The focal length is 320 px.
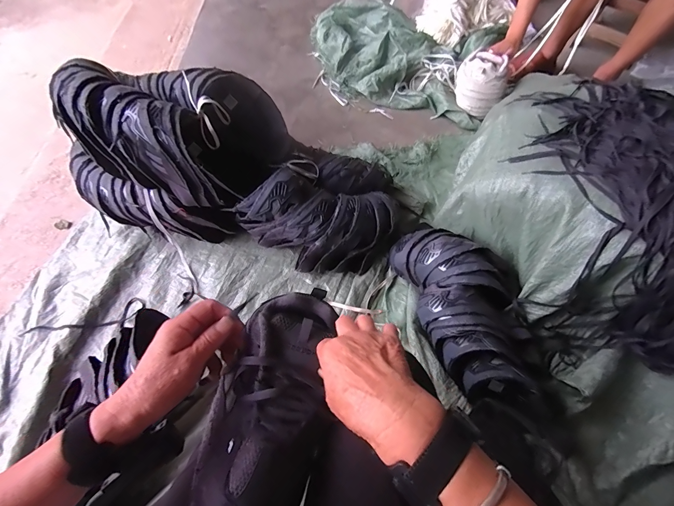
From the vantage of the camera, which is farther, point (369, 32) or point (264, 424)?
point (369, 32)

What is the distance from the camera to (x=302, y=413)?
33.1cm

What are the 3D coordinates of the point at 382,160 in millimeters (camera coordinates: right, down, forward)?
(150, -300, 1051)

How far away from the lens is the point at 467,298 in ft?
2.279

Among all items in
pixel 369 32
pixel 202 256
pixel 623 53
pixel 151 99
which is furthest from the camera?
pixel 369 32

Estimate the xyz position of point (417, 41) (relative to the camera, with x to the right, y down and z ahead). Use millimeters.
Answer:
(344, -904, 1375)

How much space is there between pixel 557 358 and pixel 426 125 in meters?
0.859

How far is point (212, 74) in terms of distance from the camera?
29.90 inches

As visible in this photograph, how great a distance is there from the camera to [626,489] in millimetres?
641

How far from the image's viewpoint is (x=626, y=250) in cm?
59.0

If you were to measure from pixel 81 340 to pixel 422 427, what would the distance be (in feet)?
2.903

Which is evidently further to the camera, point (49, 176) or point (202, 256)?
point (49, 176)

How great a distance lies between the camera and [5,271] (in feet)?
2.947

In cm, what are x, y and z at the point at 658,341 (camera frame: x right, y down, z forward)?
(62.3, 17.1, 62.4)

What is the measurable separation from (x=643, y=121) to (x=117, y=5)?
2.339m

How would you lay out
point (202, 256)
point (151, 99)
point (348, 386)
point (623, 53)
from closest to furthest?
point (348, 386), point (151, 99), point (202, 256), point (623, 53)

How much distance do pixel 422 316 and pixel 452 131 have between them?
0.757m

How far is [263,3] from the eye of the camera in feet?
5.107

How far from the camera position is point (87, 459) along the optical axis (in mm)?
263

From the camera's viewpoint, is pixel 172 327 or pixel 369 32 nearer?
pixel 172 327

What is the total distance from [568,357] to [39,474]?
923mm

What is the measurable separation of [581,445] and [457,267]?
0.472 metres

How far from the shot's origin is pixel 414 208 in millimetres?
969
